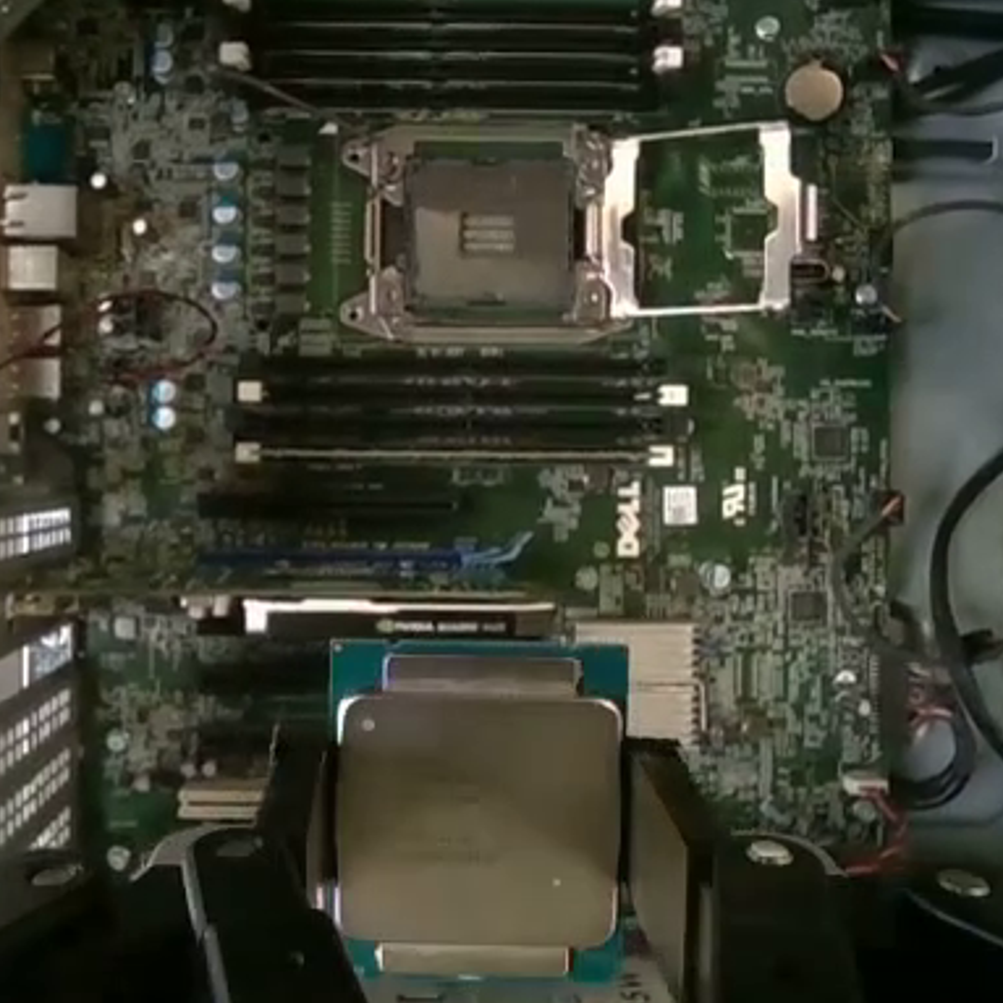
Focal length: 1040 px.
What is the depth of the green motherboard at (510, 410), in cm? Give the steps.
True size ≈ 29.6 cm
Edges: (52, 422), (887, 401)
Apparent size = √((887 - 52)² + (422 - 401)²) = 835 px
Depth = focal length × true size / apparent size = 1040 × 29.6 / 835 = 36.9 cm
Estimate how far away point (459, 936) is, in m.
0.16
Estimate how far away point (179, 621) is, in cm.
36.5
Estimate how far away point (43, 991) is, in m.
0.10
